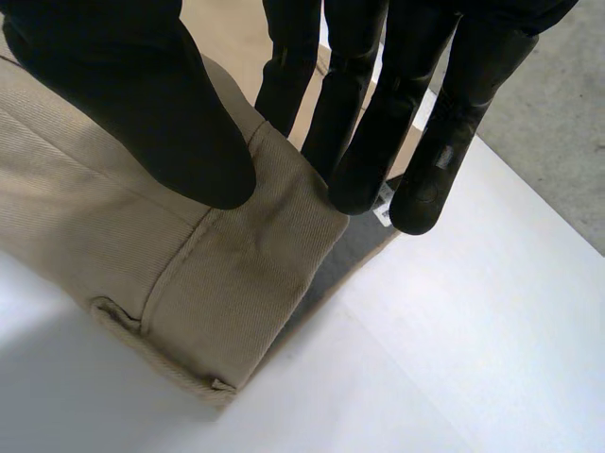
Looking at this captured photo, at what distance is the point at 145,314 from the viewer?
5.45 inches

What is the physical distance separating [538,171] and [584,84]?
0.141m

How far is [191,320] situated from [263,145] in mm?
69

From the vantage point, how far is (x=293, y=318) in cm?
19.7

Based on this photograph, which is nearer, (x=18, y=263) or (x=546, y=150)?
(x=18, y=263)

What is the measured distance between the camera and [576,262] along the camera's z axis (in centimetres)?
50.8

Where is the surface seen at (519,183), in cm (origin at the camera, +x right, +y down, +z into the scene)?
(35.9, -6.5, 60.3)

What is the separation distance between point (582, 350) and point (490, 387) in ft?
0.597

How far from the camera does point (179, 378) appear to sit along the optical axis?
142 millimetres

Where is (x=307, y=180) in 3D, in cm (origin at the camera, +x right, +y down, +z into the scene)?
(0.3, -1.4, 12.5)

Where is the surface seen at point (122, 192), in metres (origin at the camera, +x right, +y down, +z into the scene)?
(-0.066, -0.011, 0.139)

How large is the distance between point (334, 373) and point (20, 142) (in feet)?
0.563

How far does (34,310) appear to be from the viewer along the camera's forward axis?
13.7 cm

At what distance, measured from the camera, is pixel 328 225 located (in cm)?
12.7

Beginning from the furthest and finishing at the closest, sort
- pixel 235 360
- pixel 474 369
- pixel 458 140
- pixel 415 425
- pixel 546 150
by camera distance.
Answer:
pixel 546 150
pixel 474 369
pixel 415 425
pixel 235 360
pixel 458 140

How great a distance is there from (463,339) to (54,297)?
25.0cm

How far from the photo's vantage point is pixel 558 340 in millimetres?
340

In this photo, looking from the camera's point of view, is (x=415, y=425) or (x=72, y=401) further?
(x=415, y=425)

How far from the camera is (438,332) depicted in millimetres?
253

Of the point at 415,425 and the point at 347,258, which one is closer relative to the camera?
the point at 415,425

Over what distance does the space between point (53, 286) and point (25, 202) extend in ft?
0.112

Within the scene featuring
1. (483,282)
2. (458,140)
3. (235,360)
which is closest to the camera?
(458,140)

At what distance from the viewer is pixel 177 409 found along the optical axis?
0.142 meters
